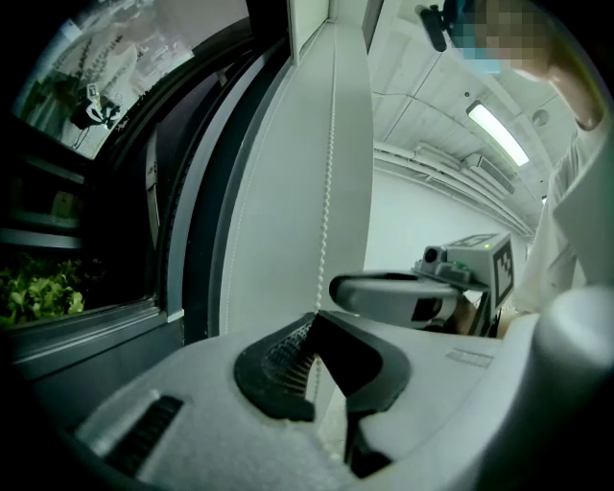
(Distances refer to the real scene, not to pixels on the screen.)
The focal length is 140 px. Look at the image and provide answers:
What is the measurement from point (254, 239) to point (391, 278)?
19.9 cm

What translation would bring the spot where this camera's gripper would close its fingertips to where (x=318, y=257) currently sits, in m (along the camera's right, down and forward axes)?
(0.005, -0.033, 0.111)

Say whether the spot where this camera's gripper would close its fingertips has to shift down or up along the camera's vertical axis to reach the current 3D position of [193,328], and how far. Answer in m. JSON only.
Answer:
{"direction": "down", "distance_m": 0.083}

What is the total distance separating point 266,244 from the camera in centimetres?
22.3

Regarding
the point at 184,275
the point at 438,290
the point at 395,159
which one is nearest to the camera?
the point at 438,290

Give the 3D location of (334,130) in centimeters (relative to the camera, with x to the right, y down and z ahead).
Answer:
(4.8, -21.8, 23.4)

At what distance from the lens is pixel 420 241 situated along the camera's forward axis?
5.566 feet

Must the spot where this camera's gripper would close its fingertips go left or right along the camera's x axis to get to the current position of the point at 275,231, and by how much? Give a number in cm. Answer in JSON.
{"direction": "left", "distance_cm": 6.1}

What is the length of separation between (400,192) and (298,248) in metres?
2.110

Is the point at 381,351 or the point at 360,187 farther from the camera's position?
the point at 360,187

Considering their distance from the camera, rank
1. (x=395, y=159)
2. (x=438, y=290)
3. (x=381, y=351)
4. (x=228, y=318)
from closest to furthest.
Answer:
(x=381, y=351), (x=438, y=290), (x=228, y=318), (x=395, y=159)

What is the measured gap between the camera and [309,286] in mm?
218

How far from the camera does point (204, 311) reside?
17.9cm

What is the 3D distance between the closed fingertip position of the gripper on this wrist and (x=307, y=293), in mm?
110

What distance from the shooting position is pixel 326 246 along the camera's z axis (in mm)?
223

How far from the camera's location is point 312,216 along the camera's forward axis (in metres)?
0.226

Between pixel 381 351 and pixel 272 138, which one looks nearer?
pixel 381 351

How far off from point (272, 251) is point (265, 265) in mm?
25

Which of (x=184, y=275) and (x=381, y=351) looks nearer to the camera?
(x=381, y=351)

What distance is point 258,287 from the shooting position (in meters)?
0.218

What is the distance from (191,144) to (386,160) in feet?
6.331

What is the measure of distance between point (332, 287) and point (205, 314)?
0.200 m

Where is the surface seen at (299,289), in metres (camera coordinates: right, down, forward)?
(-0.015, 0.070, 0.218)

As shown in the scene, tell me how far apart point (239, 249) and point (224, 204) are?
7.5 centimetres

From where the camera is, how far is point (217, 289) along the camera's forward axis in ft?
0.648

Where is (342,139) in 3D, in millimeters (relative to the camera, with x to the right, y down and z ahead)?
(63, -197, 234)

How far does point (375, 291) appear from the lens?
95 mm
